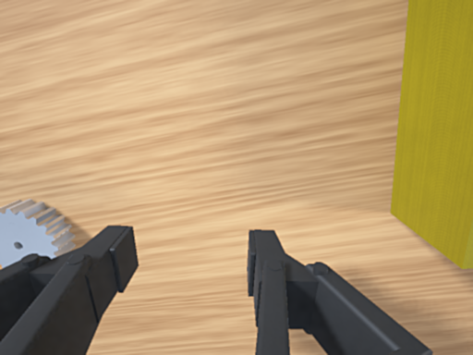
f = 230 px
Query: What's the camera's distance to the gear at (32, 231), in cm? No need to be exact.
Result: 14 cm
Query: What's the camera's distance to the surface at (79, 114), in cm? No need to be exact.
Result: 14 cm
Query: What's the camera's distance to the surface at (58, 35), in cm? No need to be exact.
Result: 12 cm
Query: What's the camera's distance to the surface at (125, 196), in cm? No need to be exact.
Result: 15 cm
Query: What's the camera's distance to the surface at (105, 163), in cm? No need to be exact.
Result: 14 cm
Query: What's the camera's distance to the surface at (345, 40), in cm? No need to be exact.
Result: 12 cm
